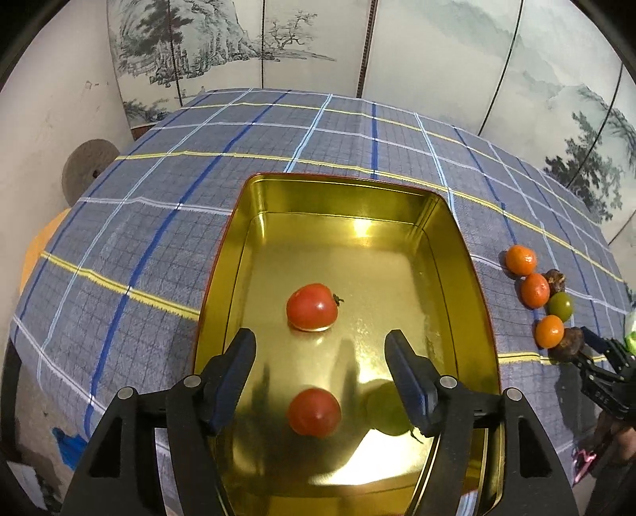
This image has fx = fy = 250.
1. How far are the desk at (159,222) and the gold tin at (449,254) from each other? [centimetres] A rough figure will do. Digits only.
28
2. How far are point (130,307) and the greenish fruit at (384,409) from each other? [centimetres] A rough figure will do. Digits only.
22
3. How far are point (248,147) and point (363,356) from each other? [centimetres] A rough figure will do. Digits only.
30
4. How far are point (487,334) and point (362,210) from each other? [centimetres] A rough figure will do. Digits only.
15
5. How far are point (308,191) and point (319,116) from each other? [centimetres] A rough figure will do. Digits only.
27
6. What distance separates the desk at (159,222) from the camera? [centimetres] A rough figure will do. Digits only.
22
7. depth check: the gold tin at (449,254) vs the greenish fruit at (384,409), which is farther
gold tin
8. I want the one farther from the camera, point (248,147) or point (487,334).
point (248,147)
